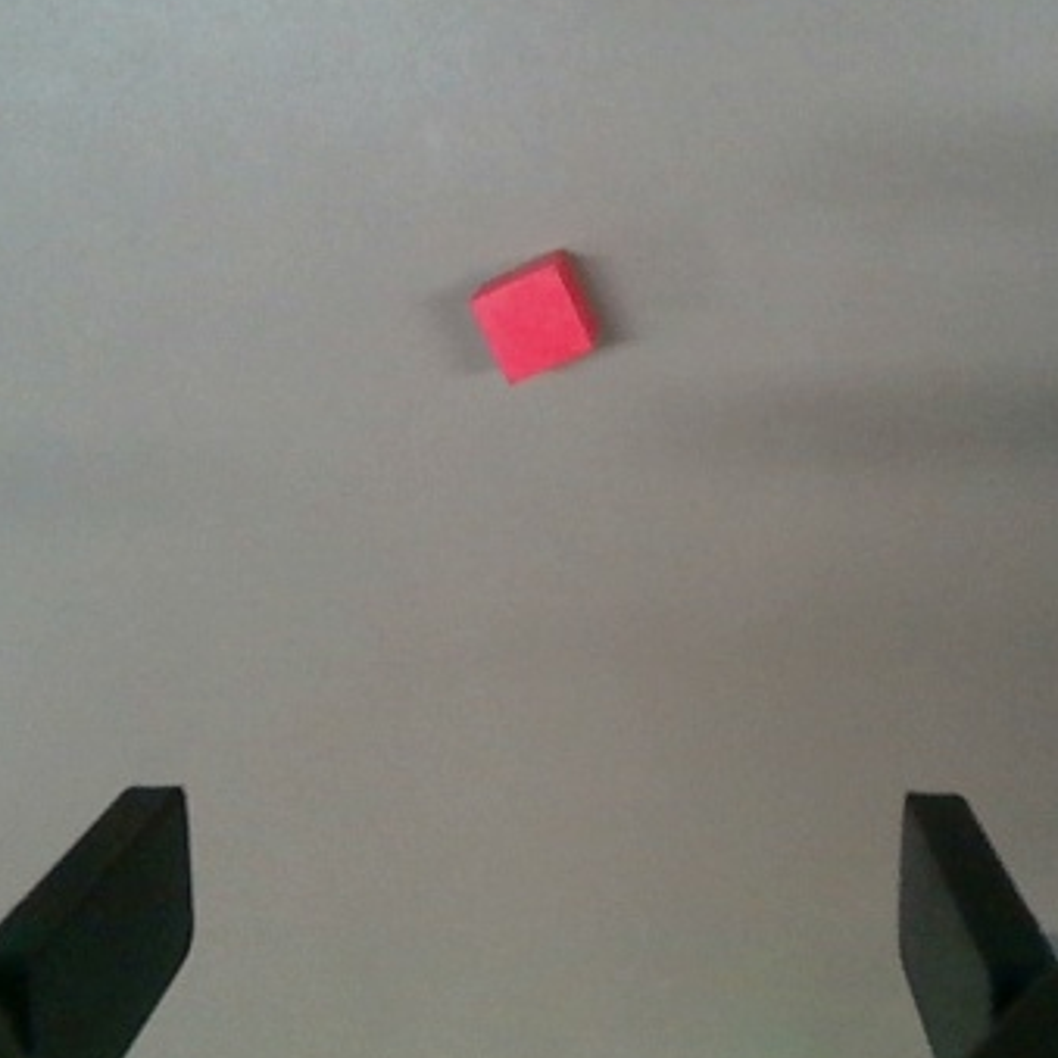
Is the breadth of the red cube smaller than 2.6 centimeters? no
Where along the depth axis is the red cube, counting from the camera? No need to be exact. Close to 43 centimeters.
